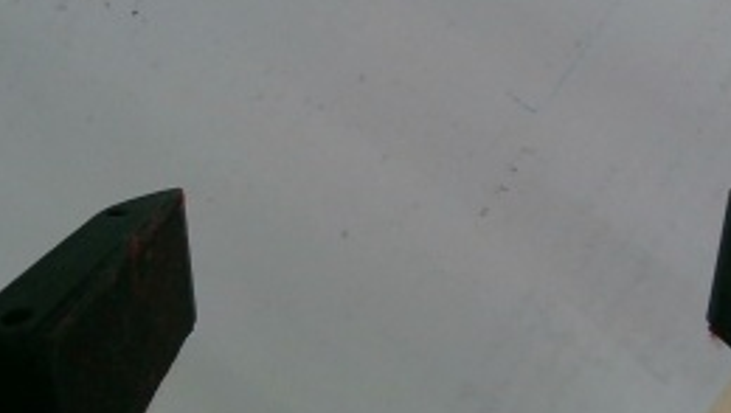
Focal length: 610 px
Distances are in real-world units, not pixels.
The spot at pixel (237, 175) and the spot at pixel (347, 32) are 3.0 inches apart.
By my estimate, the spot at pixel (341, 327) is 10.0 inches from the camera.
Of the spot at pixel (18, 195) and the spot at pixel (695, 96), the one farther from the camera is the spot at pixel (18, 195).
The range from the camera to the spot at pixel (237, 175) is 10.3 inches.
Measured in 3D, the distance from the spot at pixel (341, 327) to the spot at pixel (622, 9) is 6.8 inches.
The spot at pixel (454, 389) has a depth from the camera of 9.8 inches.
